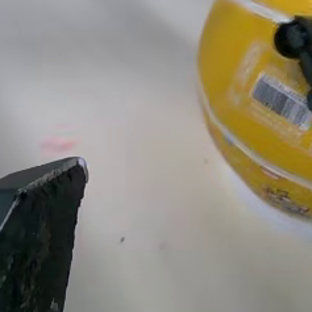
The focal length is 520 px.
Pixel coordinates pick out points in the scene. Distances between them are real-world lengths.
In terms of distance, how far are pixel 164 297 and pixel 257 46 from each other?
13.7cm

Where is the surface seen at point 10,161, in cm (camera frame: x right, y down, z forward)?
(-9.3, 0.3, 34.1)

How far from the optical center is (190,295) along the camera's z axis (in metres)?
0.275

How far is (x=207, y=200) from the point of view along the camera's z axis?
32.5 centimetres

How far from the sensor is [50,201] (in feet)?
0.283

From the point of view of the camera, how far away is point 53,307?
0.280 feet

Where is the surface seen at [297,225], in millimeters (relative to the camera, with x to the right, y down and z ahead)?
(87, 43, 313)

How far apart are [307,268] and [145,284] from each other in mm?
93

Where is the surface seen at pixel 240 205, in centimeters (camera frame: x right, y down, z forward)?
(5.3, 3.2, 32.3)

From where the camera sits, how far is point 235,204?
323 millimetres

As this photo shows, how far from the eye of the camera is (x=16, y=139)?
357 mm

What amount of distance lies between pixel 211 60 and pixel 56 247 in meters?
0.196

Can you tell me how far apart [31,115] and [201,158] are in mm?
126

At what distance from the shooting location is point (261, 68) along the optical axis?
0.234m

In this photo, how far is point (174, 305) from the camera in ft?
0.885

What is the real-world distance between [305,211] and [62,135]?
6.99 inches

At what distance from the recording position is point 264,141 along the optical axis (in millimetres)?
245
